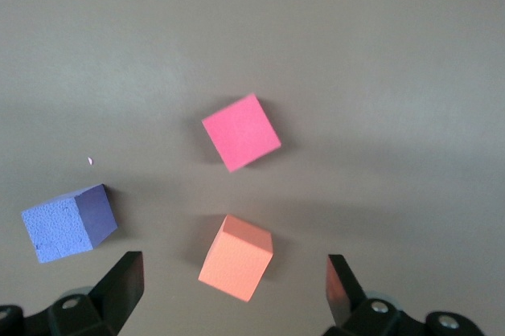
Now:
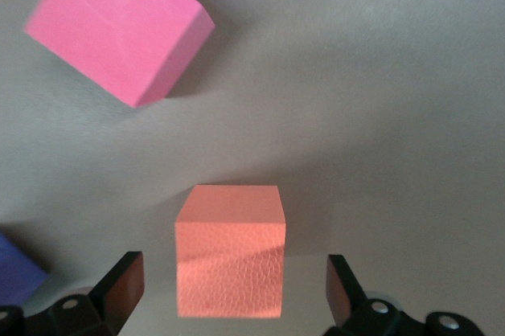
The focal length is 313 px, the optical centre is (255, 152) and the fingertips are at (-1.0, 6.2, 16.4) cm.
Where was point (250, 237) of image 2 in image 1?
[253, 253]
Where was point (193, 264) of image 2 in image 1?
[219, 255]
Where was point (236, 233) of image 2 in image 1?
[247, 249]
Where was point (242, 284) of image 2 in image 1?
[238, 276]
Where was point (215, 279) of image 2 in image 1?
[226, 268]
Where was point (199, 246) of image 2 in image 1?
[227, 247]
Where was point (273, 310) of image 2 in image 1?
[246, 296]
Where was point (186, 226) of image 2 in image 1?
[225, 235]
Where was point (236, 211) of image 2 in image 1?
[249, 238]
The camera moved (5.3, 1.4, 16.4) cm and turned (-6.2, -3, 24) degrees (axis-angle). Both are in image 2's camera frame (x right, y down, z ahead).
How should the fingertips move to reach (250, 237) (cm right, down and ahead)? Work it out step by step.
Same point in image 1: (253, 253)
Lens distortion: small
Without the rotation = (253, 253) rotated by (6.2, 3, -24) degrees = (302, 207)
Disparity in x = 302 − 250 = 52 px
Pixels from centre = 302 − 255 = 47 px
Depth = (focal length × move right − pixels from centre × move ahead) / disparity = (313 × 5.3 − 47 × 16.4) / 52 = (1658.9 − 770.8) / 52 = 888.1 / 52 = 17.1 cm
Right of the camera = (x − centre x) × depth / focal length = (250 − 255) × 17.1 / 313 = -0.3 cm
Down from the camera = (y − centre y) × depth / focal length = (237 − 152) × 17.1 / 313 = 4.6 cm
Offset = (right, down, depth) − fingertips = (-0.3, 4.6, 17.1) − (-1.0, 6.2, 16.4) = (0.7, -1.6, 0.7) cm
Between the fingers? maybe
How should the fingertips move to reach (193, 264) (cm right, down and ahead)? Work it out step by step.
Same point in image 1: (219, 255)
Lens distortion: small
Without the rotation = (219, 255) rotated by (6.2, 3, -24) degrees = (273, 222)
Disparity in x = 273 − 193 = 80 px
Pixels from centre = 273 − 255 = 18 px
Depth = (focal length × move right − pixels from centre × move ahead) / disparity = (313 × 5.3 − 18 × 16.4) / 80 = (1658.9 − 295.2) / 80 = 1363.7 / 80 = 17.0 cm
Right of the camera = (x − centre x) × depth / focal length = (193 − 255) × 17.0 / 313 = -3.4 cm
Down from the camera = (y − centre y) × depth / focal length = (264 − 152) × 17.0 / 313 = 6.1 cm
Offset = (right, down, depth) − fingertips = (-3.4, 6.1, 17.0) − (-1.0, 6.2, 16.4) = (-2.4, -0.1, 0.6) cm
Between the fingers? maybe
